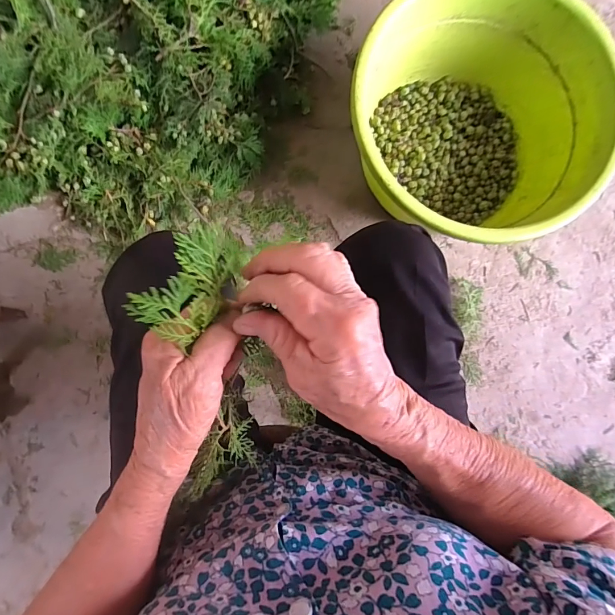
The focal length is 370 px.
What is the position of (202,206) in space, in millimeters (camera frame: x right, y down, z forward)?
(-220, -200, 750)

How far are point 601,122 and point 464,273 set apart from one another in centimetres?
31.3

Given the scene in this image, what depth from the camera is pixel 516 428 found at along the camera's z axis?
2.615ft

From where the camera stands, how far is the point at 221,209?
2.517 ft

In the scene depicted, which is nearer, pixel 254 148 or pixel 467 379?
pixel 254 148

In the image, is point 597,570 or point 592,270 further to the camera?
point 592,270

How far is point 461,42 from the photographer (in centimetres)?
77.5

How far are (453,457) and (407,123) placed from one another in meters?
0.744

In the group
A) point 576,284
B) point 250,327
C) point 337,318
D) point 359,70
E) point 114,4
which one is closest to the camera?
point 337,318

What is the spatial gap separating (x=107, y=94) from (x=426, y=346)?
731 millimetres

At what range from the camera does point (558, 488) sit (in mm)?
264

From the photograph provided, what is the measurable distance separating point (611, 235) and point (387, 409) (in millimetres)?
908

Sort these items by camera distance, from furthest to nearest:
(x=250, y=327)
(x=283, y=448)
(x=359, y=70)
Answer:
1. (x=359, y=70)
2. (x=283, y=448)
3. (x=250, y=327)

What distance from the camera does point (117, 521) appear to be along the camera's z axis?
21.5 cm

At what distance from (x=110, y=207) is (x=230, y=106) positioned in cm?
30.5

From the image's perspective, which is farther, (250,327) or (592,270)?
(592,270)

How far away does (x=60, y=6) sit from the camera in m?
0.686

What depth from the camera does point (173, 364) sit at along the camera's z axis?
0.209m

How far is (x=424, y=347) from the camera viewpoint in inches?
13.48

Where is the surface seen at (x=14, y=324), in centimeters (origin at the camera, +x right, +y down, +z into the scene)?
(-57.1, 3.6, 65.7)

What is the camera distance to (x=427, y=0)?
678 millimetres

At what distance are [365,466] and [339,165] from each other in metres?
0.651

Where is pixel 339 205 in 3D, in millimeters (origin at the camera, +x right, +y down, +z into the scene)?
(59, -207, 797)
